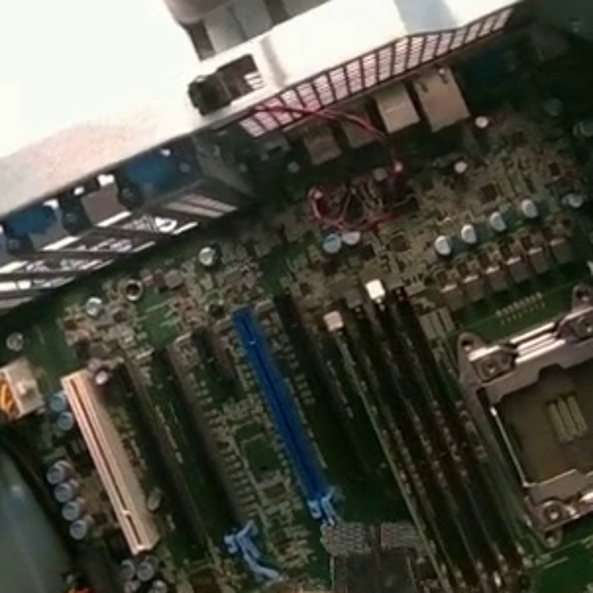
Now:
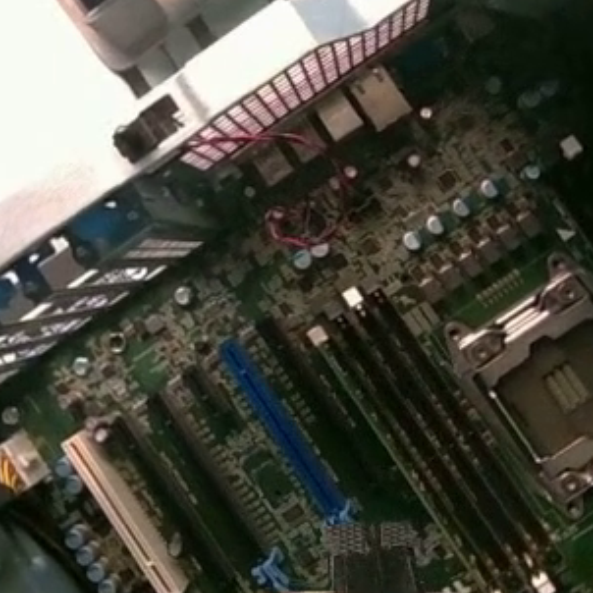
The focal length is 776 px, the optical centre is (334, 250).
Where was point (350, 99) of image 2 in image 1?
[411, 94]
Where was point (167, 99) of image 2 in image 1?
[248, 59]
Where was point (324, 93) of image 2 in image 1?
[387, 84]
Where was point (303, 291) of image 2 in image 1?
[326, 275]
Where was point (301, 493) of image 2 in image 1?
[286, 473]
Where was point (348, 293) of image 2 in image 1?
[371, 285]
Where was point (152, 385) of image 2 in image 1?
[159, 339]
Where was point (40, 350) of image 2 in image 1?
[56, 283]
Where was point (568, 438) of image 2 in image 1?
[559, 468]
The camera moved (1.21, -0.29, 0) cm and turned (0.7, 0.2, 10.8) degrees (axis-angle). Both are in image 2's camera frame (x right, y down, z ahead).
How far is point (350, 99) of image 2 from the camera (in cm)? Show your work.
Same point in image 1: (411, 94)
Lens distortion: small
Without the rotation = (411, 94) rotated by (-0.7, -0.2, -10.8) degrees = (378, 92)
Shift in x = 378 - 350 = 28 px
Pixels from centre = 378 - 334 = 44 px
Depth = (focal length * move right - pixels from centre * move ahead) / shift = (776 * 1.21 - 44 * 0) / 28 = (938.96 - 0) / 28 = 938.96 / 28 = 33.5 cm
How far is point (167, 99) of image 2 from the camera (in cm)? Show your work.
Same point in image 1: (248, 59)
Lens distortion: small
Without the rotation = (248, 59) rotated by (-0.7, -0.2, -10.8) degrees = (212, 89)
Shift in x = 212 - 167 = 45 px
Pixels from centre = 212 - 334 = -122 px
Depth = (focal length * move right - pixels from centre * move ahead) / shift = (776 * 1.21 - (-122) * 0) / 45 = (938.96 - 0) / 45 = 938.96 / 45 = 20.9 cm
